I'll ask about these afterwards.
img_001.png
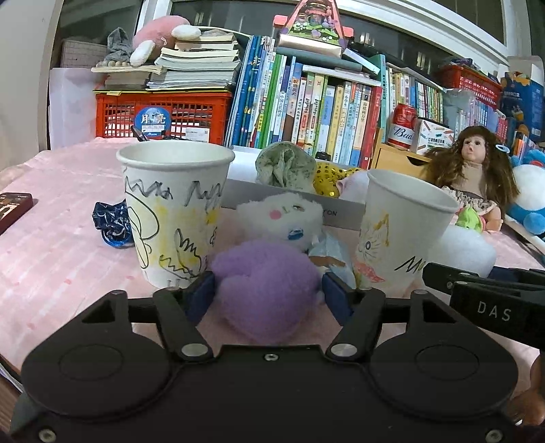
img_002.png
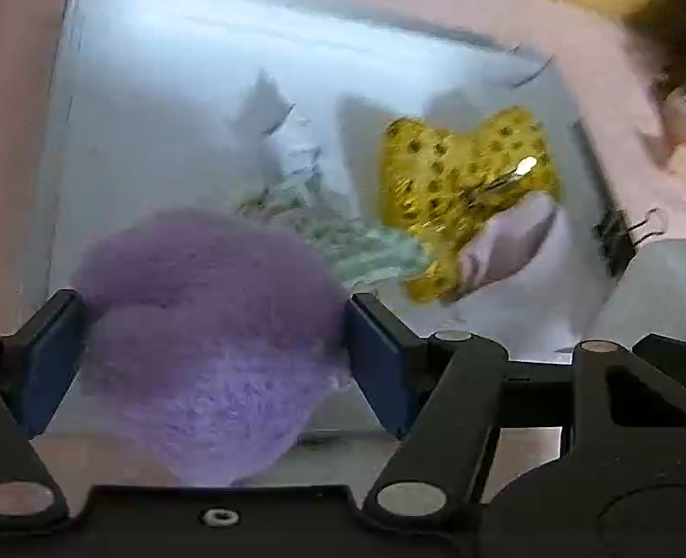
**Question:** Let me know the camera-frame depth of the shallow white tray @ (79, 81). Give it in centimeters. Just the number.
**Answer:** 28.4

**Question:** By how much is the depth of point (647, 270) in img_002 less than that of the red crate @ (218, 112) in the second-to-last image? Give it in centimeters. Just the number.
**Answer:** 28.9

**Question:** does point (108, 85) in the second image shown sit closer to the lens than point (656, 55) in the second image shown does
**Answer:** Yep.

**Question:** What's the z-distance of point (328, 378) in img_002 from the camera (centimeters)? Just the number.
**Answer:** 14.1

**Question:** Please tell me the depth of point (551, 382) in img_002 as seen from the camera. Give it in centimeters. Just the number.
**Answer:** 9.8

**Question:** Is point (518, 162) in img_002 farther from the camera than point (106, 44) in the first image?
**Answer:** Nope.

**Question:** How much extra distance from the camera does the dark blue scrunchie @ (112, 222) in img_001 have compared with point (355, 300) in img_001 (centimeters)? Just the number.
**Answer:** 8.7

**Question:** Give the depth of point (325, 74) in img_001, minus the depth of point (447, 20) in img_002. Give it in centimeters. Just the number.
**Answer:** 10.0

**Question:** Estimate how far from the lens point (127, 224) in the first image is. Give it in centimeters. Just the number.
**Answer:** 18.6

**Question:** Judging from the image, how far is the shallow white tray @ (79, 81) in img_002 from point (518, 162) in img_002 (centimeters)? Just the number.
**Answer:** 21.7

